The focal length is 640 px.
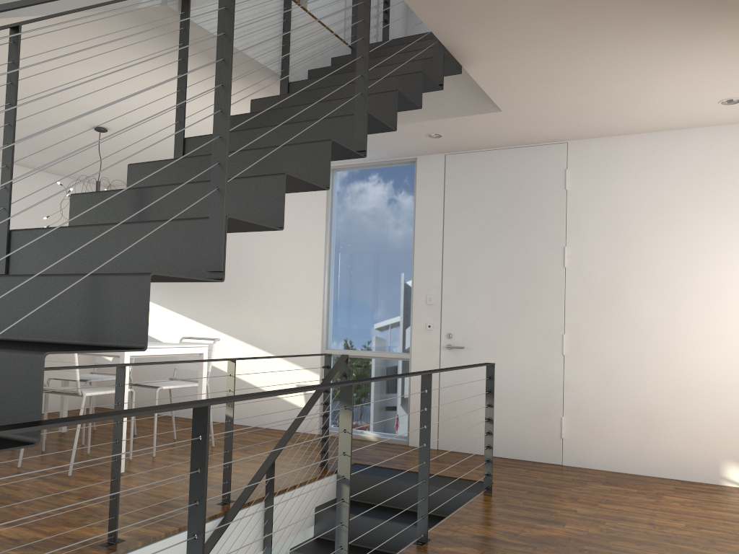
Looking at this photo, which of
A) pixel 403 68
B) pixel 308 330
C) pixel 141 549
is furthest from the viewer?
pixel 308 330

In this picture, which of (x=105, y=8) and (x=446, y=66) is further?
(x=446, y=66)

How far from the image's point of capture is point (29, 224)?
5.71 meters

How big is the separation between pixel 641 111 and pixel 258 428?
12.2ft

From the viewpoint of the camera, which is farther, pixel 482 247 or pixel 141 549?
pixel 482 247

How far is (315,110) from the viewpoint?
2.69m

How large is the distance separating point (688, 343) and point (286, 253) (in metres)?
3.11

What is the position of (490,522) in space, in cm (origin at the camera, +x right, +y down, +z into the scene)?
(56, 106, 296)

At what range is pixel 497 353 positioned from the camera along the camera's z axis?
452 centimetres

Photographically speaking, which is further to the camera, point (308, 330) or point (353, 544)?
point (308, 330)

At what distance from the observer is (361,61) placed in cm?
231

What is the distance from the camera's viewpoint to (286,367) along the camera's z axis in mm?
5338

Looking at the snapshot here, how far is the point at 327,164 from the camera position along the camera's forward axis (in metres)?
2.07

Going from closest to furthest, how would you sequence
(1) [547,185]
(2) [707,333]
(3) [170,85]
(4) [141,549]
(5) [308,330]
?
(4) [141,549], (3) [170,85], (2) [707,333], (1) [547,185], (5) [308,330]

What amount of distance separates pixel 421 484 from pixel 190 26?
2.19 m

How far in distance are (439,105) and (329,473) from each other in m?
2.38

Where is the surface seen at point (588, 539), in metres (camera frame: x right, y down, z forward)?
(0.95, 1.06, 2.77)

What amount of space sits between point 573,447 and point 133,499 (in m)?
2.75

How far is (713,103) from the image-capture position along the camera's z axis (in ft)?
11.8

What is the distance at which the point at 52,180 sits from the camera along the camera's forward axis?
5.91 m

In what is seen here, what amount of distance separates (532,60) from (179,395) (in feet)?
14.0

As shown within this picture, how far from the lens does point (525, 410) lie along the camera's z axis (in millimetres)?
4404

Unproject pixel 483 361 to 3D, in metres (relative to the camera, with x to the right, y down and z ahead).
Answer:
(0.81, 0.49, 4.56)
